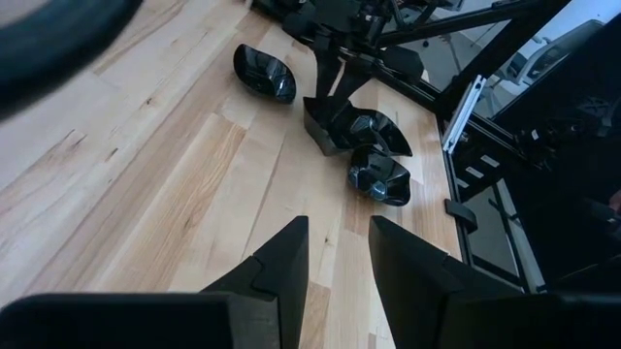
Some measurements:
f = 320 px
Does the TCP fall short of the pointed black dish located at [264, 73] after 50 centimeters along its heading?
no
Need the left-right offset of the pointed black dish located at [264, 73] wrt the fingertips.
0.074 meters left.
